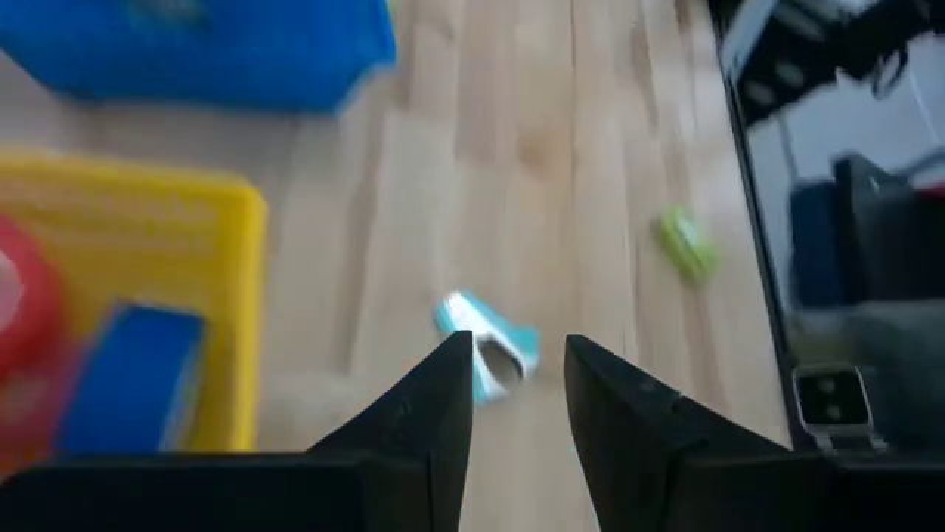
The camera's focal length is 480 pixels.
| camera-to-red tape roll located at (22,325) distance | 13.6 centimetres. |
| TCP lateral offset to the red tape roll located at (22,325) | Left: 14.1 centimetres. |
